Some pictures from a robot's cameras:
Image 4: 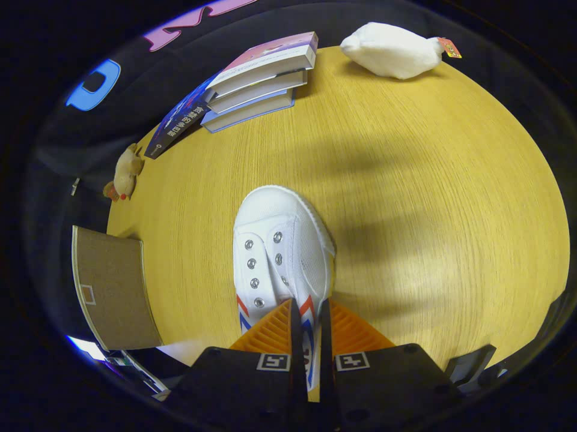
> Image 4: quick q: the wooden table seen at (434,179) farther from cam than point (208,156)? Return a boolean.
false
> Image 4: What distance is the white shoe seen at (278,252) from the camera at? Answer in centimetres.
15.1
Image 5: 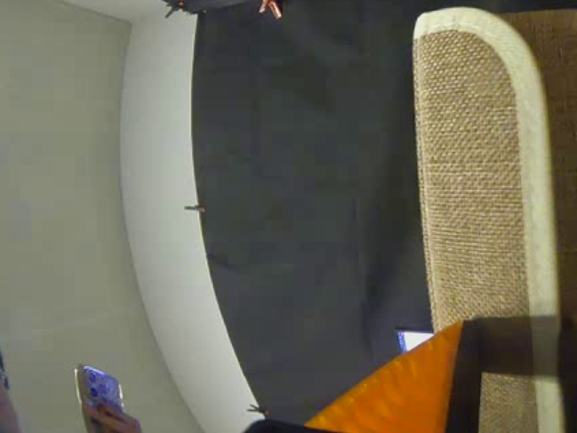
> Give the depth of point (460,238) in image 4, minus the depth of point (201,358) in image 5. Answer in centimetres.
-180.5
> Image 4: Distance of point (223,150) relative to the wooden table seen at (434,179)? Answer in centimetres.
28.6
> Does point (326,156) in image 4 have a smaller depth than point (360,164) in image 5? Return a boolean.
true
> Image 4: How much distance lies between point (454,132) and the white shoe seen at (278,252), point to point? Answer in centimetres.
23.9
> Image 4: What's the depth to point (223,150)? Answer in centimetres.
28.3
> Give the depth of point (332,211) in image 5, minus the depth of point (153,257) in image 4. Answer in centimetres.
94.5
